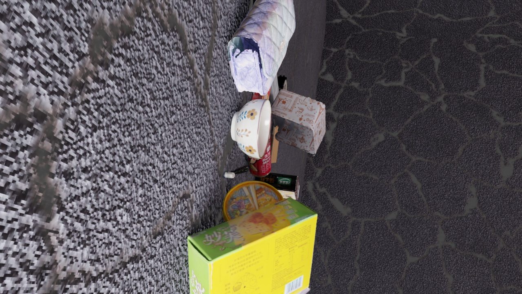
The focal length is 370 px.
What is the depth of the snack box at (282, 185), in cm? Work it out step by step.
Opposite edges: (254, 179), (299, 185)
Physical size across the view: about 12.0 cm
Size in the image = sqrt((299 - 254)^2 + (185 - 179)^2) = 45 px
Distance = focal length * physical size / size in the image = 370 * 12.0 / 45 = 98.7 cm
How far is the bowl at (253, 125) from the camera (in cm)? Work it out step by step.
Opposite edges: (257, 99), (251, 157)
Physical size across the view: about 11.3 cm
Size in the image = sqrt((257 - 251)^2 + (157 - 99)^2) = 58 px
Distance = focal length * physical size / size in the image = 370 * 11.3 / 58 = 72.1 cm
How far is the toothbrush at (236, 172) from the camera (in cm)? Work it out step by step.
Opposite edges: (223, 176), (248, 168)
Physical size across the view: about 5.5 cm
Size in the image = sqrt((248 - 223)^2 + (176 - 168)^2) = 26 px
Distance = focal length * physical size / size in the image = 370 * 5.5 / 26 = 78.3 cm
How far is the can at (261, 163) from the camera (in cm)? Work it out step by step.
Opposite edges: (270, 135), (255, 176)
Physical size across the view: about 9.9 cm
Size in the image = sqrt((270 - 255)^2 + (176 - 135)^2) = 44 px
Distance = focal length * physical size / size in the image = 370 * 9.9 / 44 = 83.2 cm
